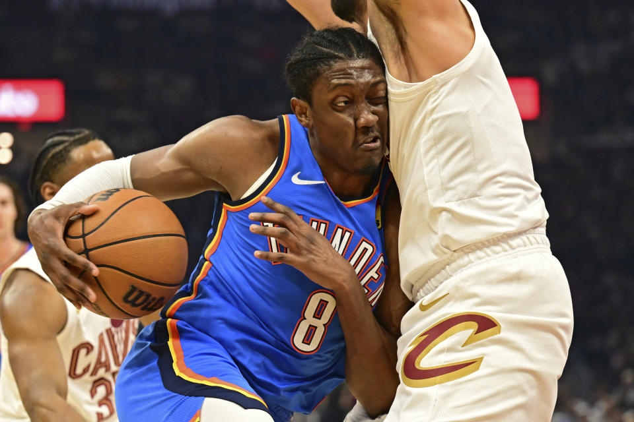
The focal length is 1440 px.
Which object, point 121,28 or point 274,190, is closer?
point 274,190

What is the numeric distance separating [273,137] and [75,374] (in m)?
2.43

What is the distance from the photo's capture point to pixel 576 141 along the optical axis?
3228 centimetres

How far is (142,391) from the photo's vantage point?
4.95 metres

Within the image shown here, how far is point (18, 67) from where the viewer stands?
93.5 ft

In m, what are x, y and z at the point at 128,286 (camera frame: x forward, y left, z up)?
(4.85, 0.64, -0.25)

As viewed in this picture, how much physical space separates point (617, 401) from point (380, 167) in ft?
59.2

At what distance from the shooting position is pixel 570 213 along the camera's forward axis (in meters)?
31.2

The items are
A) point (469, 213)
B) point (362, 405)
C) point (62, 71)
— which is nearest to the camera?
point (469, 213)

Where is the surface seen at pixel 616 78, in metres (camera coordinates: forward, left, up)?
(32.19, -6.70, 2.98)

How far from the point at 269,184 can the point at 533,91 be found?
1865 cm

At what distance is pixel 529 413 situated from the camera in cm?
441

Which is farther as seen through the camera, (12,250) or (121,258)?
(12,250)

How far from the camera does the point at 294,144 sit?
17.1 ft

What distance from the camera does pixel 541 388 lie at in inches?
175

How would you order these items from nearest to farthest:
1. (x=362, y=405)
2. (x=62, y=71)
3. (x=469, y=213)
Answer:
(x=469, y=213), (x=362, y=405), (x=62, y=71)

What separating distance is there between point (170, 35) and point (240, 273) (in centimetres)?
2625

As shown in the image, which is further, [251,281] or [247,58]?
[247,58]

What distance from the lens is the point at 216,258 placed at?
17.3ft

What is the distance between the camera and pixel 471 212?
4414mm

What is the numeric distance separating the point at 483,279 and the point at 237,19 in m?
27.2

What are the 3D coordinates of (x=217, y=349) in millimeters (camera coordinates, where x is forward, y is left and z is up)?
(4949, 342, -478)

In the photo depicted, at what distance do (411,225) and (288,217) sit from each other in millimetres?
409
